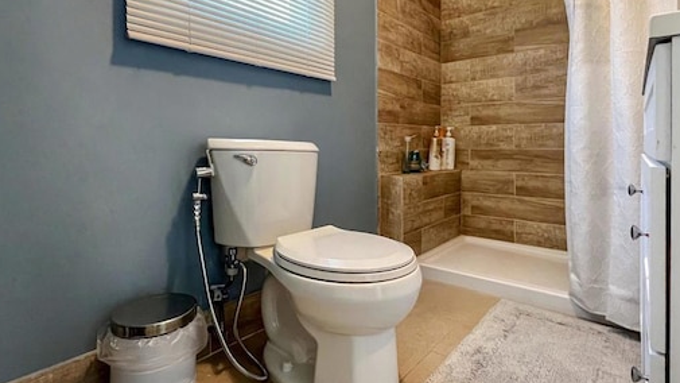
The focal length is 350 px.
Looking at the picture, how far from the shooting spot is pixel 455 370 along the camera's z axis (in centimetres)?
115

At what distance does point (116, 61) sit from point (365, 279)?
3.06ft

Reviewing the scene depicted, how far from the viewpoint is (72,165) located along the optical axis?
38.3 inches

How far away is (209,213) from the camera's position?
1.25m

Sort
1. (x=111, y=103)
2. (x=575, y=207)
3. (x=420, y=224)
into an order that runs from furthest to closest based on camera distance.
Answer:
(x=420, y=224), (x=575, y=207), (x=111, y=103)

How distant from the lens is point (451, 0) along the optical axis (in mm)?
2380

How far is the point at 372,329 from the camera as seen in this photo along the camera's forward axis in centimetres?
91

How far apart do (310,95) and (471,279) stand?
1.21m

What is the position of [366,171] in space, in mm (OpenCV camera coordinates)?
(148, -106, 1868)

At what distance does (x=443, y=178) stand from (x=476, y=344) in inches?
44.4

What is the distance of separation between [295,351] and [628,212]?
1.28m

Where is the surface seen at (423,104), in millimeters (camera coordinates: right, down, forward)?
(558, -578, 2291)

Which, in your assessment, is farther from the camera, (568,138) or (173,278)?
(568,138)

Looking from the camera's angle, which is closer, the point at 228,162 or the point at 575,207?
the point at 228,162

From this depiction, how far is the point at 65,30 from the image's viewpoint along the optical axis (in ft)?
3.08

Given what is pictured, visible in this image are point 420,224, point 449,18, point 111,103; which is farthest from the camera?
point 449,18

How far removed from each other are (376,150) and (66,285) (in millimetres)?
1395

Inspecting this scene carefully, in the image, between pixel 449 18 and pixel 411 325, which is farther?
pixel 449 18

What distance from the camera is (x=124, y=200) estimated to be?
42.1 inches

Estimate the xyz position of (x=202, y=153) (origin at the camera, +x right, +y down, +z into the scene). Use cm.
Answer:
(-47, -13, 122)

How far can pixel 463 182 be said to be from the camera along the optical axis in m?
2.42

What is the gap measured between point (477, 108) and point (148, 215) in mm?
2039

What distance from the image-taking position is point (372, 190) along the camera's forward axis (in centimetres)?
190
